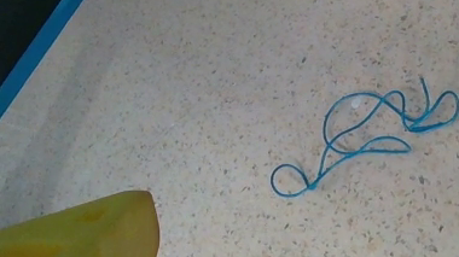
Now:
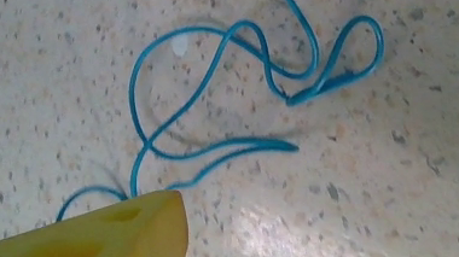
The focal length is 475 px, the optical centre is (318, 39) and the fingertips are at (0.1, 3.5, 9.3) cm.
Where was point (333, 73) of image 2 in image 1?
[432, 121]
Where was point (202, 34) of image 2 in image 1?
[369, 98]
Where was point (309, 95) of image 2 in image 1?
[418, 131]
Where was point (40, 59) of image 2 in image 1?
[273, 102]
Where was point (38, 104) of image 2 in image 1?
[264, 124]
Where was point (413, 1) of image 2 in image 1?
out of view
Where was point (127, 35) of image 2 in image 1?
[327, 95]
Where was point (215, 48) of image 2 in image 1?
[374, 106]
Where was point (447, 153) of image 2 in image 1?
out of view
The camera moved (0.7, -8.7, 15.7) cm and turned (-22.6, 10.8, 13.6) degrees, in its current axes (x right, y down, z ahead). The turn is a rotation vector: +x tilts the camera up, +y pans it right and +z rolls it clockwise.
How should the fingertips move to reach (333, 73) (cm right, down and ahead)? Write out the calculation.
Match in image 1: (432, 121)
Lens distortion: small
With the camera's turn undone = (432, 121) rotated by (22.6, -10.8, -13.6) degrees = (335, -86)
Disparity in y = -86 - 73 = -159 px
Pixels from centre = -86 - 39 = -125 px
Depth = (focal length * move down - pixels from centre * move ahead) / disparity = (475 * (-8.7) - (-125) * 15.7) / (-159) = (-4132.5 - (-1962.5)) / (-159) = -2170 / (-159) = 13.6 cm
Right of the camera = (x - centre x) * depth / focal length = (333 - 318) * 13.6 / 475 = 0.4 cm
Down from the camera = (y - centre y) * depth / focal length = (73 - 39) * 13.6 / 475 = 1.0 cm
Offset = (right, down, depth) - fingertips = (0.4, 1.0, 13.6) - (0.1, 3.5, 9.3) = (0.3, -2.5, 4.3) cm
Would closing now pinch that exact spot? no
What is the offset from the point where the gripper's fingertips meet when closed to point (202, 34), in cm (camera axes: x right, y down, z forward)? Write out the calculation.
Match in image 1: (369, 98)
Lens distortion: small
With the camera's turn undone = (369, 98) rotated by (22.6, -10.8, -13.6) degrees = (269, -95)
Disparity in y = -95 - 34 = -129 px
Pixels from centre = -95 - 39 = -134 px
Depth = (focal length * move down - pixels from centre * move ahead) / disparity = (475 * (-8.7) - (-134) * 15.7) / (-129) = (-4132.5 - (-2103.8)) / (-129) = -2028.7 / (-129) = 15.7 cm
Right of the camera = (x - centre x) * depth / focal length = (202 - 318) * 15.7 / 475 = -3.8 cm
Down from the camera = (y - centre y) * depth / focal length = (34 - 39) * 15.7 / 475 = -0.2 cm
Offset = (right, down, depth) - fingertips = (-3.8, -0.2, 15.7) - (0.1, 3.5, 9.3) = (-3.9, -3.7, 6.4) cm
Would closing now pinch that exact spot? no
